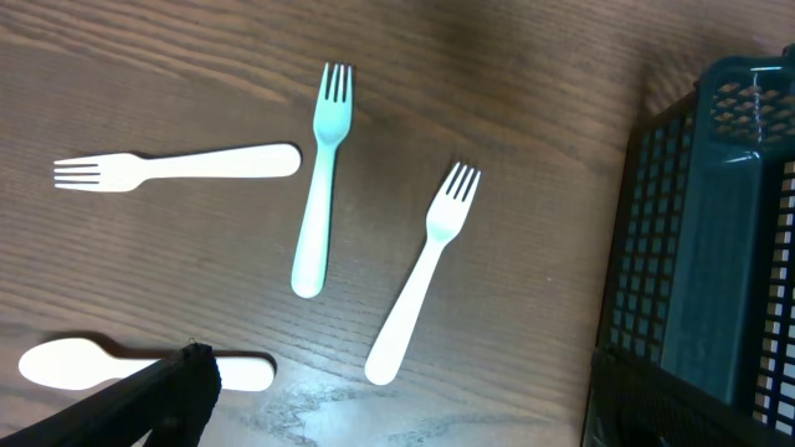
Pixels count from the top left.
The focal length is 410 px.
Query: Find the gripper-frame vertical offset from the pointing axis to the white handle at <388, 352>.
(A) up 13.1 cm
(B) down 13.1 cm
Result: B
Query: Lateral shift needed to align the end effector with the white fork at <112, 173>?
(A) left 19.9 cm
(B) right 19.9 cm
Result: A
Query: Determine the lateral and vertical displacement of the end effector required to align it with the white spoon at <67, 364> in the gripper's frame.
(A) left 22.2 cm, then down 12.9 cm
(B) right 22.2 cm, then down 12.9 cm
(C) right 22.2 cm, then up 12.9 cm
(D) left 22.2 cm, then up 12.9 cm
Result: A
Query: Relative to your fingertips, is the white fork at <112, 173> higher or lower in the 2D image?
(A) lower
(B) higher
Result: B
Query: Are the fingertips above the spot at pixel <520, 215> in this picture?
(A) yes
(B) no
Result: B
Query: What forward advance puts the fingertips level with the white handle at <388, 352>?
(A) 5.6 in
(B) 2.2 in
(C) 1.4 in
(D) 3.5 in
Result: A
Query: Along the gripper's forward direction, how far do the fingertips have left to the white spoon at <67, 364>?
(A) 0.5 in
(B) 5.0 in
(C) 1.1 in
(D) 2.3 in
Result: B
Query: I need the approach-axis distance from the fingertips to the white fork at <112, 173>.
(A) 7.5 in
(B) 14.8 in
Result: A
